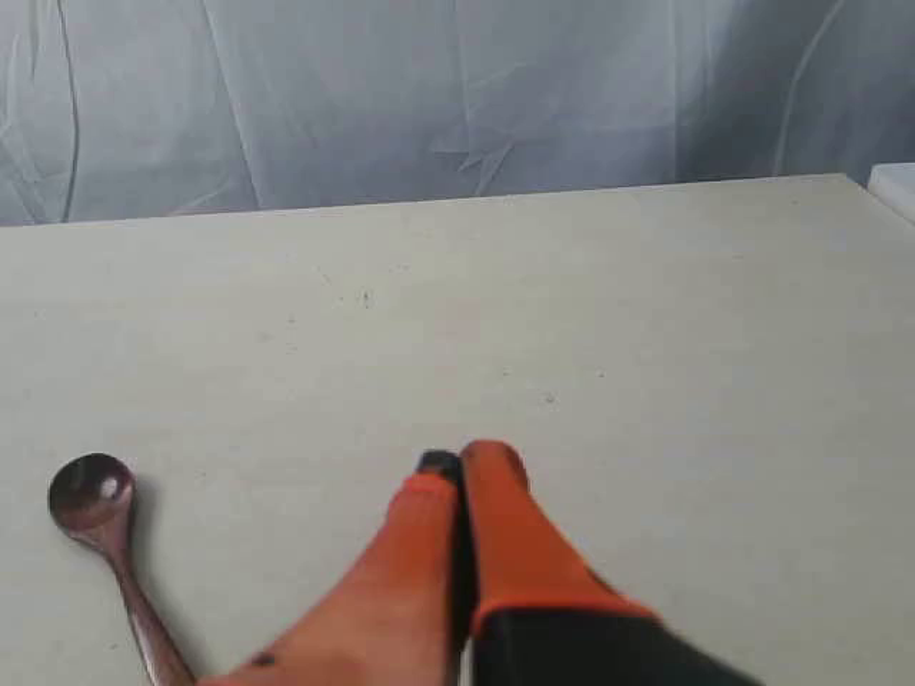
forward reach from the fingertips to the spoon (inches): 8.3
